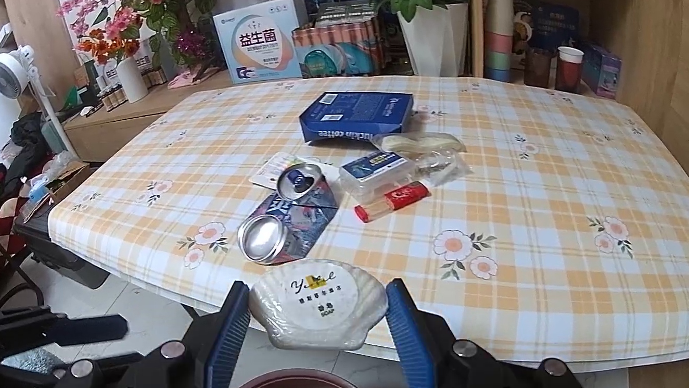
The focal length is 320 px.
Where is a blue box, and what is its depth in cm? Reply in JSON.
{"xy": [359, 116], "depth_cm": 43.8}
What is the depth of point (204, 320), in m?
0.093
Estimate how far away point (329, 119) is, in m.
0.448
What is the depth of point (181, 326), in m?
0.838
